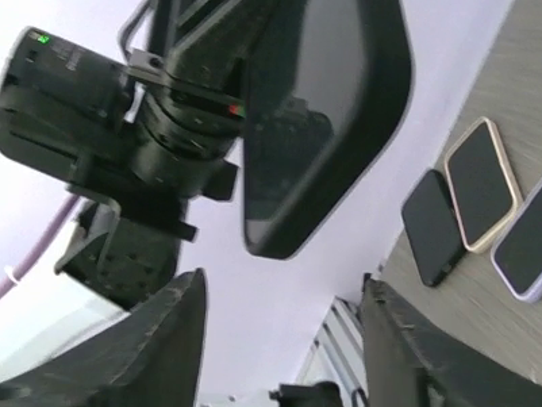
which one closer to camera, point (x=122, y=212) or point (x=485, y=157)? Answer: point (x=122, y=212)
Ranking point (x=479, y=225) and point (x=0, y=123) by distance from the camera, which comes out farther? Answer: point (x=479, y=225)
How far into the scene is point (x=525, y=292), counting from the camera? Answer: ~48.4 centimetres
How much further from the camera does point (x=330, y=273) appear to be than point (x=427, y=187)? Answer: ~15.2 centimetres
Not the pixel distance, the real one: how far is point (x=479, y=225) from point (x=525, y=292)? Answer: ~11.0 centimetres
